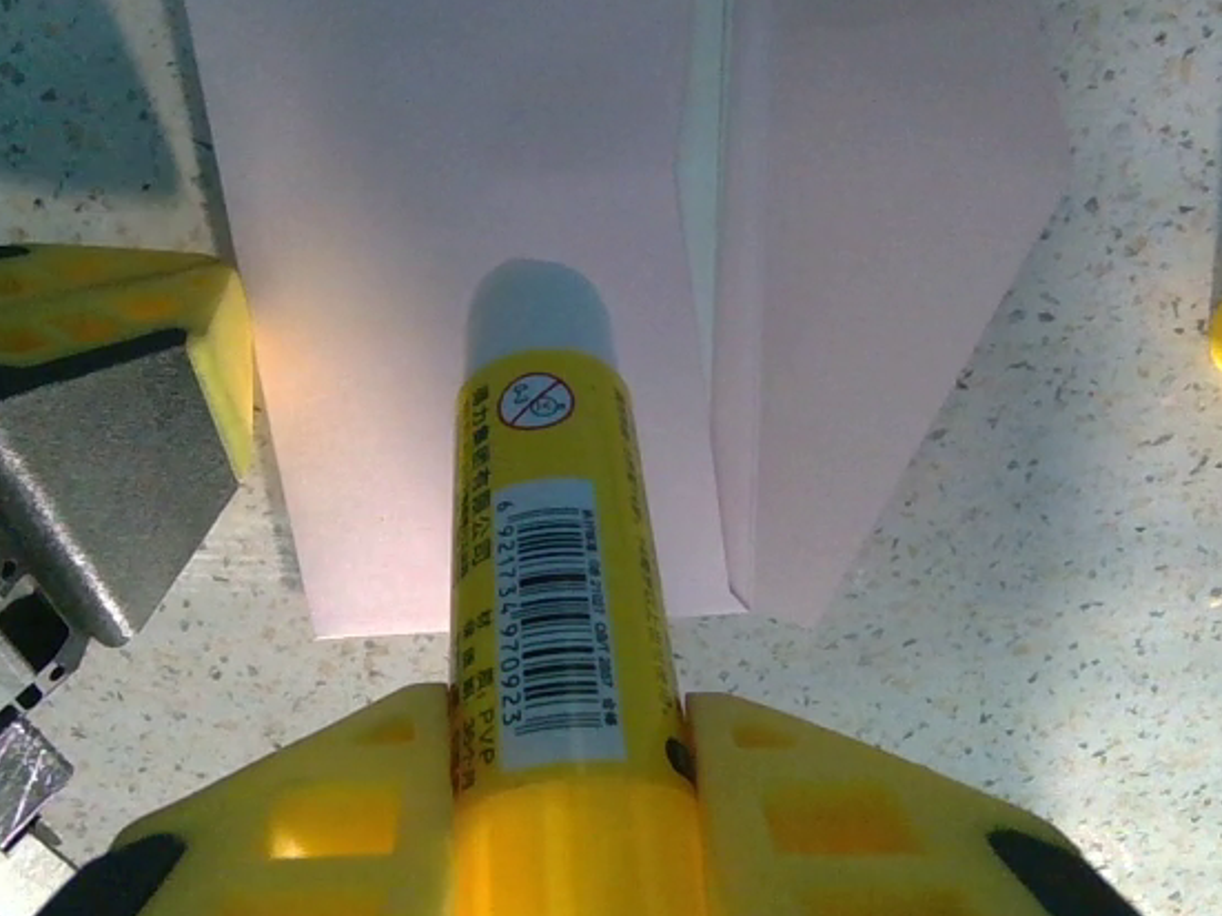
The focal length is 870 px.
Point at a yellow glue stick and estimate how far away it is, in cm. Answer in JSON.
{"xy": [573, 761], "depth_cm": 7.6}
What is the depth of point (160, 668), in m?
0.226
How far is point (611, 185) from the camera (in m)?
0.178
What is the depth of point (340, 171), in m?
0.177
